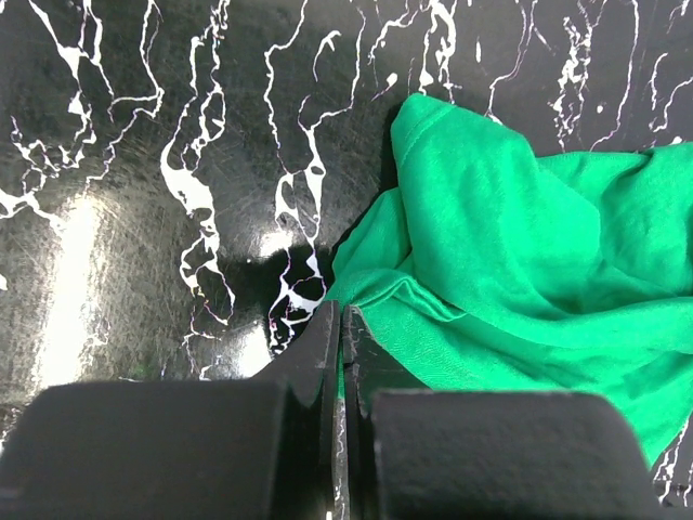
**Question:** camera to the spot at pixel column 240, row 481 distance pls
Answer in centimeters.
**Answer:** 3.0 centimeters

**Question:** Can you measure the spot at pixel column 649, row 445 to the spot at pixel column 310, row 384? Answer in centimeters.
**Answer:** 37.0 centimeters

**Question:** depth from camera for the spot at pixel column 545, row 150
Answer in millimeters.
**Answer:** 268 millimeters

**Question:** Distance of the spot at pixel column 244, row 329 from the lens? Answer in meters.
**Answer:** 0.214 meters

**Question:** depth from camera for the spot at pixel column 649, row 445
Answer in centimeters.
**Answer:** 33.0 centimeters

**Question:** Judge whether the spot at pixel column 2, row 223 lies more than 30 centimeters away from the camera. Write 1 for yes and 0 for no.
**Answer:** 0

